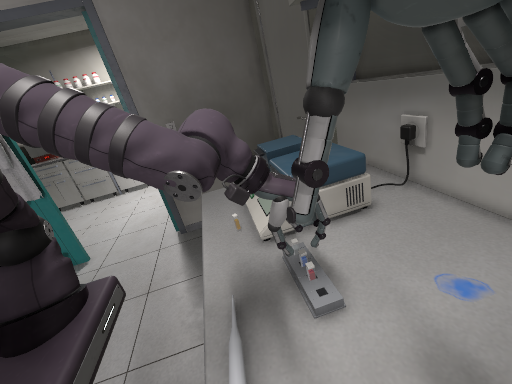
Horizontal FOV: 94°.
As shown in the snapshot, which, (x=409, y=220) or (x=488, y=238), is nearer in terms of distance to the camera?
(x=488, y=238)

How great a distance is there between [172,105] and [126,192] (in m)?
3.052

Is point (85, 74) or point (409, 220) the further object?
point (85, 74)

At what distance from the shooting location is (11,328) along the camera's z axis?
448 millimetres

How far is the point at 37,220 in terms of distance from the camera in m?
0.507

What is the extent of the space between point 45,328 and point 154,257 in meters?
1.978

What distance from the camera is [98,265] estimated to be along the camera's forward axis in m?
2.424

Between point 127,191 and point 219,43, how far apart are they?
11.469 feet

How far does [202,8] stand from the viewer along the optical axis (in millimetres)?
1955

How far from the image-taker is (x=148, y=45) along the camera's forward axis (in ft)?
6.446

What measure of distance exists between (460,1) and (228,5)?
7.886 ft

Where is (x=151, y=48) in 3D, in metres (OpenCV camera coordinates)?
(-0.864, -1.186, 1.976)

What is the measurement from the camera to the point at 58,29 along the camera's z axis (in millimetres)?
3801

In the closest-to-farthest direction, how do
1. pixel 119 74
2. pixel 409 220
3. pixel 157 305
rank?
pixel 409 220, pixel 157 305, pixel 119 74

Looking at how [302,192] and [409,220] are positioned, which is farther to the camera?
[409,220]

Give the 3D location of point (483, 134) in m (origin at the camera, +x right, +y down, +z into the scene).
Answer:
(0.155, -0.039, 0.163)

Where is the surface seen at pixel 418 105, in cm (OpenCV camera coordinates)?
(43.0, -22.9, 63.3)

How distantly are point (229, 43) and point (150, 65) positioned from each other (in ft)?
2.298

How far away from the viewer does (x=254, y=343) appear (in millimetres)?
387

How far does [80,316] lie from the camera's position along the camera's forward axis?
1.667 ft

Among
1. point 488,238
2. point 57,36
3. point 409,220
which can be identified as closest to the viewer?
point 488,238

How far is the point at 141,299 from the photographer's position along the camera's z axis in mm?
1839

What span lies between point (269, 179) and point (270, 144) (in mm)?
490
